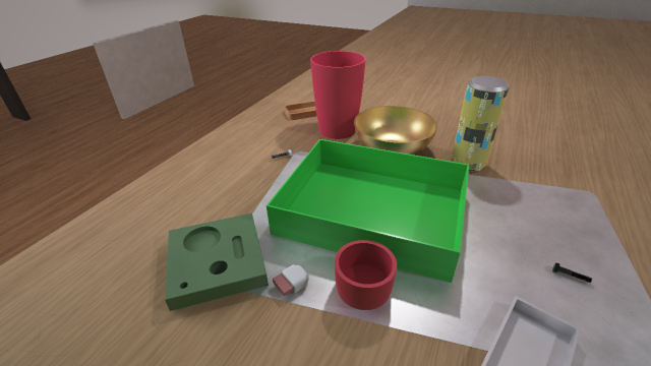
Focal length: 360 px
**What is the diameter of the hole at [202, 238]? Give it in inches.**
1.7

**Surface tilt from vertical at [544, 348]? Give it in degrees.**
90

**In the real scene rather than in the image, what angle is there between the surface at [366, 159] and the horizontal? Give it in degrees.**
90

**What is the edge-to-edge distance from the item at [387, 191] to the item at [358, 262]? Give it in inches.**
0.2

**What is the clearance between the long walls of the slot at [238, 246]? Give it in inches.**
0.4

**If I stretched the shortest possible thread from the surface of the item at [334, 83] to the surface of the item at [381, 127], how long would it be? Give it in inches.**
0.4

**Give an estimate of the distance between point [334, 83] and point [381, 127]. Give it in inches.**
4.8

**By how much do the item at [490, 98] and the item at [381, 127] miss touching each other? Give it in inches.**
1.1

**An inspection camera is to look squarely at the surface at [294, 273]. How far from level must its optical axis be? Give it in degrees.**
89

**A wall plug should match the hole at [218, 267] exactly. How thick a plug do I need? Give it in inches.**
0.8

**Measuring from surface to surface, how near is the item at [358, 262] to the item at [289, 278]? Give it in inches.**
1.1

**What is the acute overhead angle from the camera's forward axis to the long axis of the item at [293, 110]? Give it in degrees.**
71

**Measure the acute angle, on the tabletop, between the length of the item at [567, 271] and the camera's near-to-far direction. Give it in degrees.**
56

